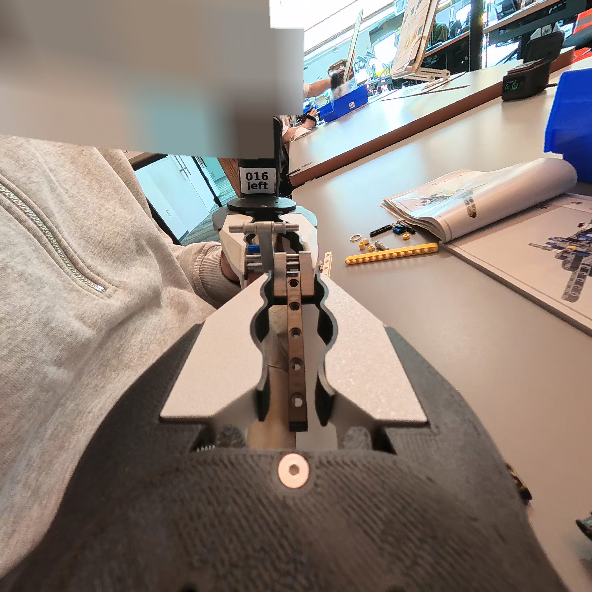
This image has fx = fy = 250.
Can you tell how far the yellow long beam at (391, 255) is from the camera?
0.292 m
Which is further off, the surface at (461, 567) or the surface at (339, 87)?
The surface at (339, 87)
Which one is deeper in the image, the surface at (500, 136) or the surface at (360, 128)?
The surface at (360, 128)
